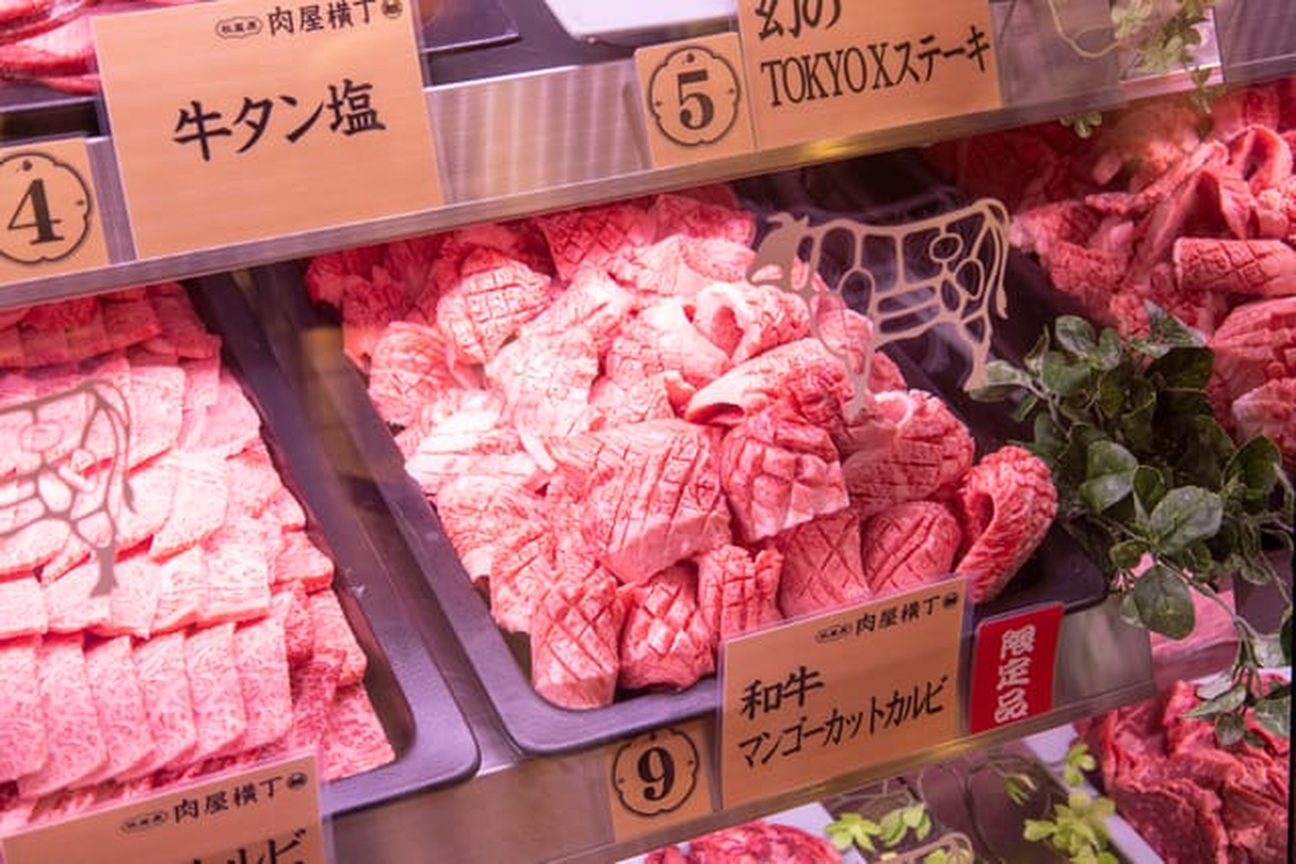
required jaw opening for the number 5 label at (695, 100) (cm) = 5
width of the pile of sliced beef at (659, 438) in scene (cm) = 22
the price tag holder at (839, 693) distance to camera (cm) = 85
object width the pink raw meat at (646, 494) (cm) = 7
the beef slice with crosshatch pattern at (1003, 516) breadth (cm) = 4
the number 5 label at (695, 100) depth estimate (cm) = 82
